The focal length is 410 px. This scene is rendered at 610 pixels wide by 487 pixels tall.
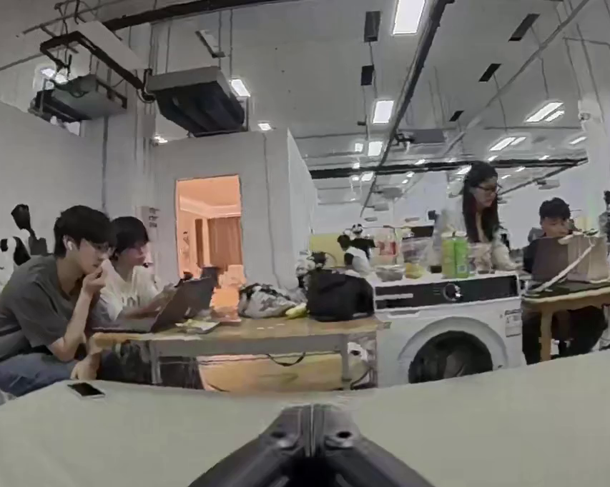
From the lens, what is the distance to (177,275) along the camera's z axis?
6537mm

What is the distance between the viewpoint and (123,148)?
6.061m

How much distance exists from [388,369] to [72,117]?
6.325 meters

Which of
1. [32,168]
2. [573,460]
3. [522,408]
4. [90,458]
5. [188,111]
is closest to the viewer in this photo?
[573,460]

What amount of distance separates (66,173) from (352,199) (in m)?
5.747

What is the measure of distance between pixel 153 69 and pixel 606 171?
25.156ft

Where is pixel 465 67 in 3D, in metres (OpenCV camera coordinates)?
(3.642, -3.976, 8.222)

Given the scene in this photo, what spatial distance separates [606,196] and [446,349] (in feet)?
15.525

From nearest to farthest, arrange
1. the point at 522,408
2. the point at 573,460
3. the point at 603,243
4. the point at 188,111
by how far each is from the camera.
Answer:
the point at 573,460, the point at 522,408, the point at 603,243, the point at 188,111

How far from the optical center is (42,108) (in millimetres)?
5118

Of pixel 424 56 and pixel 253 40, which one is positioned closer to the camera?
pixel 424 56

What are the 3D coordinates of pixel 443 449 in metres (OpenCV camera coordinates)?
(0.271, 0.407, 0.708)

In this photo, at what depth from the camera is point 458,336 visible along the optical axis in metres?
1.495

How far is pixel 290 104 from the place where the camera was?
29.981 feet

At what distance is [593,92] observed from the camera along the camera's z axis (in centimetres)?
550.1

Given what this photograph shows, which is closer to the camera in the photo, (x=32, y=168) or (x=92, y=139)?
(x=32, y=168)

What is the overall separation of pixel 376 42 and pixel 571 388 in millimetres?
7897

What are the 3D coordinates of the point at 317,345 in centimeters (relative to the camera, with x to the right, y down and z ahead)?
(4.4, 37.6, 145.9)

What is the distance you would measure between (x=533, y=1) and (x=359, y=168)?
502.5 cm

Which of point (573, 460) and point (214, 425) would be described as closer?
point (573, 460)

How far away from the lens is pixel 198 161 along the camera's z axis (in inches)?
260.85

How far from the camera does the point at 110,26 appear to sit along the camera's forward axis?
3.980 m

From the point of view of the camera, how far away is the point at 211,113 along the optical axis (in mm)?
5885
